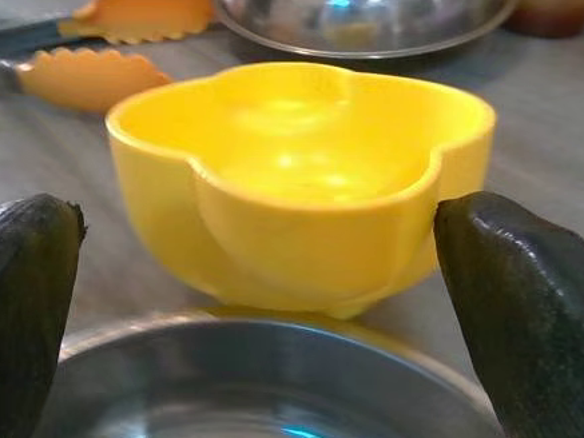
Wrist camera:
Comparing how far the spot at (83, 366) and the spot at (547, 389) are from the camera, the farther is the spot at (83, 366).
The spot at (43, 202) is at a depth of 8.5 cm.
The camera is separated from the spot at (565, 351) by 6.6 cm.
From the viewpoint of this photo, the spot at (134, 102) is 16.1 cm away.
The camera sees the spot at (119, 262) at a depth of 18.9 cm.
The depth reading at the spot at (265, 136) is 19.7 cm.
